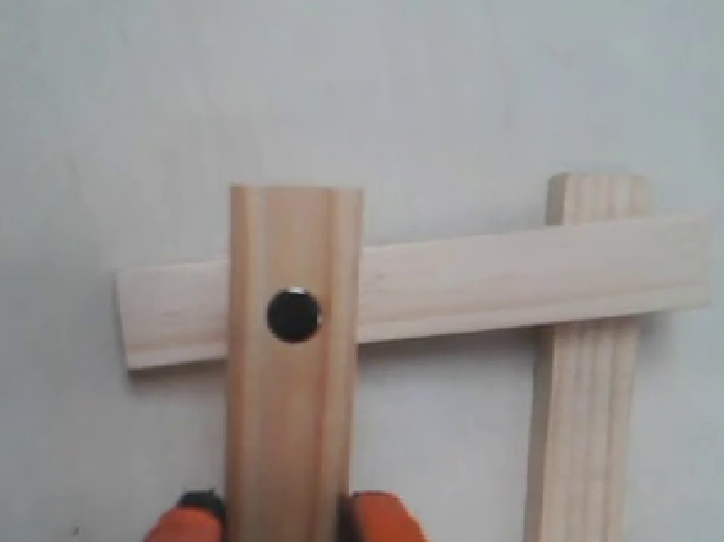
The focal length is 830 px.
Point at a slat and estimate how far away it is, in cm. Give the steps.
Pixel: (292, 233)
Edges: (228, 479), (346, 482)
Span in pixels = sqrt((346 - 228)**2 + (482 - 479)**2) = 118 px
Physical span ~ 1.6 cm
Distance = focal length * physical span / span in pixels = 830 * 1.6 / 118 = 11.3 cm
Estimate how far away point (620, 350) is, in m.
0.162
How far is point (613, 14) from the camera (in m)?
0.161
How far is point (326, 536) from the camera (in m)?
0.101
